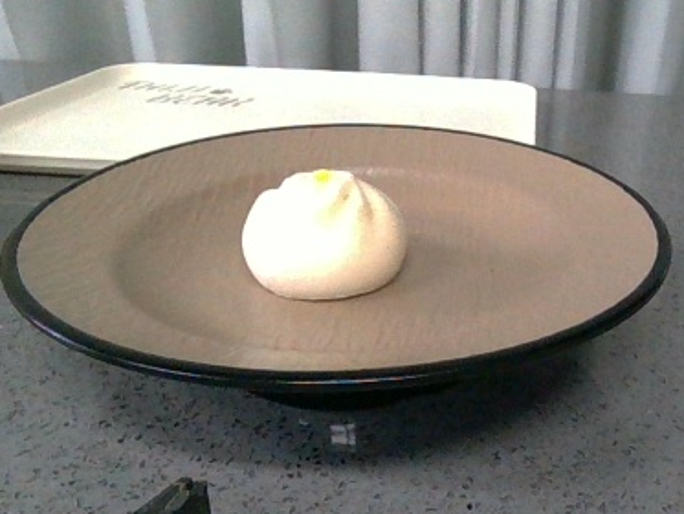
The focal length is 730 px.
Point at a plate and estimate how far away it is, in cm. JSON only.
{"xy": [534, 250], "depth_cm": 28.5}
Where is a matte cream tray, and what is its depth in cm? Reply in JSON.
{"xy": [120, 112], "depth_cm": 57.1}
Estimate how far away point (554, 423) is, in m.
0.240
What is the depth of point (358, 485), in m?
0.212
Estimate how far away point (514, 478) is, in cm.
21.6
